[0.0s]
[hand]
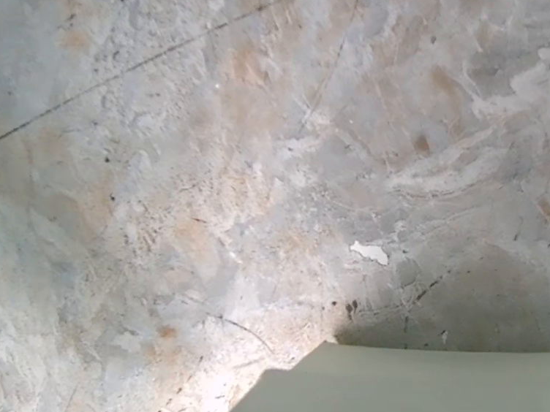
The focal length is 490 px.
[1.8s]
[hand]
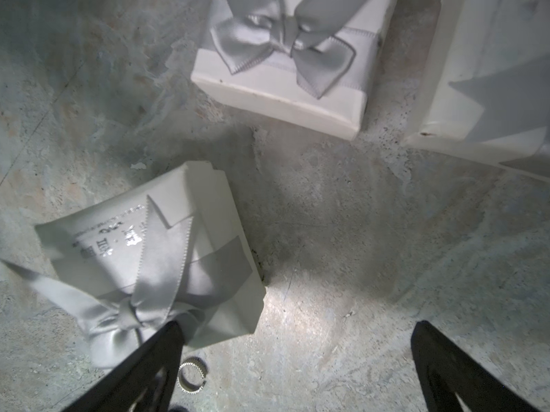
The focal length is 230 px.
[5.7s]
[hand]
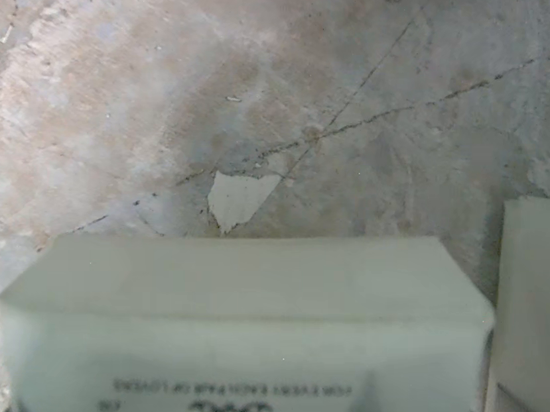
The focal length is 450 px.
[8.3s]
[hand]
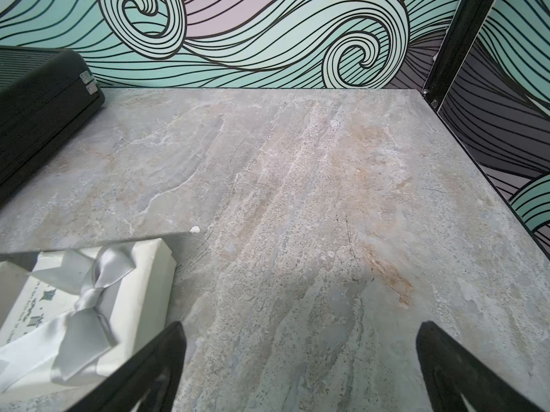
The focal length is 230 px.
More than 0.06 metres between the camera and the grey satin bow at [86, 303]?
Yes

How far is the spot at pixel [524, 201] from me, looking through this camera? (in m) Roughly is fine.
Roughly 0.26 metres

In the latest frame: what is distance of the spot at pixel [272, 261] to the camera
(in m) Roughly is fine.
Roughly 0.20 metres

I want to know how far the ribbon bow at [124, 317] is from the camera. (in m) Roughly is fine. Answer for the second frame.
Roughly 0.10 metres

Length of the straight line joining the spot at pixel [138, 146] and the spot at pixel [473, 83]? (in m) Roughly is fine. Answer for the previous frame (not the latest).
Roughly 0.10 metres

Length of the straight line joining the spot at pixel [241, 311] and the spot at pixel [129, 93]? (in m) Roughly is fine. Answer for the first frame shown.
Roughly 0.07 metres

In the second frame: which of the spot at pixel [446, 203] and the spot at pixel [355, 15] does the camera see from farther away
The spot at pixel [446, 203]

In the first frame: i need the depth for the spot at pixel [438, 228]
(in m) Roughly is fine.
Roughly 0.14 metres

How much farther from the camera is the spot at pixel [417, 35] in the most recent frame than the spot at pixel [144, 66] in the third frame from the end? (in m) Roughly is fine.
0.20 metres

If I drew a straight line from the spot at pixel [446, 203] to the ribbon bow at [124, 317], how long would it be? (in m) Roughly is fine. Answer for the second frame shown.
Roughly 0.16 metres

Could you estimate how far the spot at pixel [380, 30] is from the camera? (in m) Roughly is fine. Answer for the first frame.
Roughly 0.15 metres

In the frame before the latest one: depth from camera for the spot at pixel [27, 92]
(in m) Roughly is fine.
Roughly 0.12 metres

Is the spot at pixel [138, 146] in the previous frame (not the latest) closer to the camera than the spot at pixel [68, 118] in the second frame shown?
Yes

